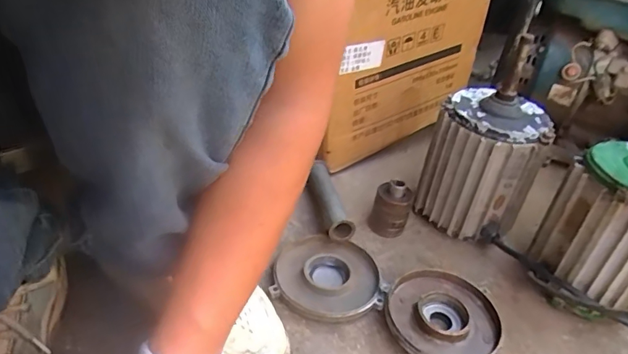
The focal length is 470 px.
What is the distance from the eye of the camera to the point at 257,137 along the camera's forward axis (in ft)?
1.077

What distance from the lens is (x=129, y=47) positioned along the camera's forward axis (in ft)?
0.629

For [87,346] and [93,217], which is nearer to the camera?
[93,217]

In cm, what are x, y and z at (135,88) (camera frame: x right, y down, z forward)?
(-7.9, -3.9, 20.6)

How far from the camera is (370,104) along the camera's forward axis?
2.406 ft

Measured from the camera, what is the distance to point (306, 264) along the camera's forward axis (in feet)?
1.882

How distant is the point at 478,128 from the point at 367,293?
0.814ft

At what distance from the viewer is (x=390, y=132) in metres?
0.811

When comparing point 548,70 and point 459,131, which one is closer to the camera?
point 459,131

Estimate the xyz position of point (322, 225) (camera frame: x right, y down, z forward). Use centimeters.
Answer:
(1.3, 6.9, 66.6)

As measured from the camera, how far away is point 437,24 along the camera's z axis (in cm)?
72.0

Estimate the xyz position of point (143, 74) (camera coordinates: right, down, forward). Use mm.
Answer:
(-73, -44, 200)

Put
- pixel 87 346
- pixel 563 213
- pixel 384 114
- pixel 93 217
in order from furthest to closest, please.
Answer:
pixel 384 114 > pixel 563 213 > pixel 87 346 > pixel 93 217

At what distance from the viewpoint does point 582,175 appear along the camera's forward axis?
1.746 feet

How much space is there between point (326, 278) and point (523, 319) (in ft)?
0.804

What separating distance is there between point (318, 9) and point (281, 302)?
0.355 meters

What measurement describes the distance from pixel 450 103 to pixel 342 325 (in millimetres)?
322

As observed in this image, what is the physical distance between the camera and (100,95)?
22.1cm

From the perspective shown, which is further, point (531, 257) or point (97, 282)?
point (531, 257)

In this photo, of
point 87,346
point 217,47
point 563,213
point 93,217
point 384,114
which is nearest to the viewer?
point 217,47

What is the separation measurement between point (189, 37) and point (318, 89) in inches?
5.58

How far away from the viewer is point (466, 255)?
653 millimetres

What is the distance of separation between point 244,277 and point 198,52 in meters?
0.193
